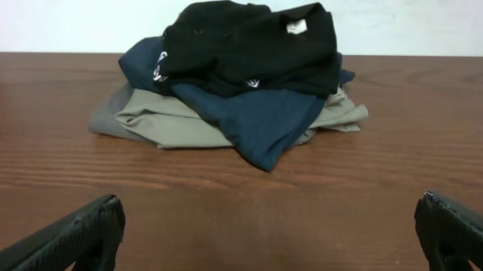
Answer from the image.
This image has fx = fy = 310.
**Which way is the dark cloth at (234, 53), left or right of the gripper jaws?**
left

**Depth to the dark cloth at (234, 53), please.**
~14.1 inches

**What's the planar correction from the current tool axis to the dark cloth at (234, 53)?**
left 1.7 inches, then down 1.5 inches

